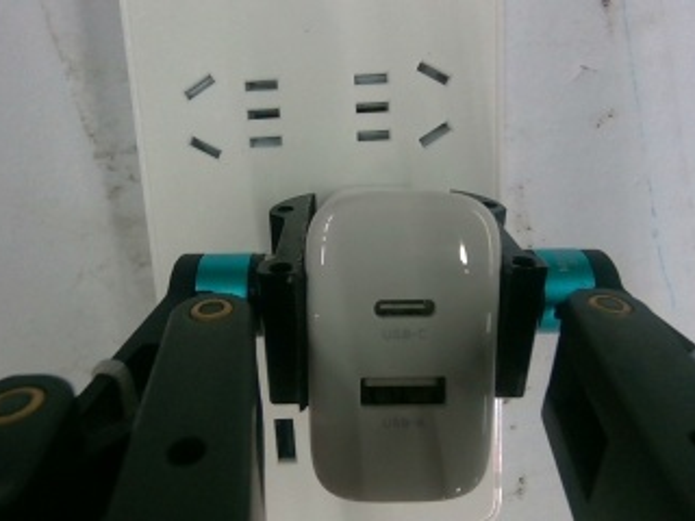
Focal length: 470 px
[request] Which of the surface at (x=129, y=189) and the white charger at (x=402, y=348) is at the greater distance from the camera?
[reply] The farther one is the surface at (x=129, y=189).
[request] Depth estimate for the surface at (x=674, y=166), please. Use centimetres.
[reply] I'd estimate 13.9 cm.
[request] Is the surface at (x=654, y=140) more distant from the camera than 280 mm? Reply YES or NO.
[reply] NO
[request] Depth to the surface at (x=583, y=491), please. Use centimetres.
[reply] It's roughly 6.8 cm from the lens.
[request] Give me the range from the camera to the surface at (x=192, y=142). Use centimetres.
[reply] Looks like 11.1 cm.
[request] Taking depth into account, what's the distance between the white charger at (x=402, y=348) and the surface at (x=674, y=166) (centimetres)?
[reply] I'd say 11.1 cm.
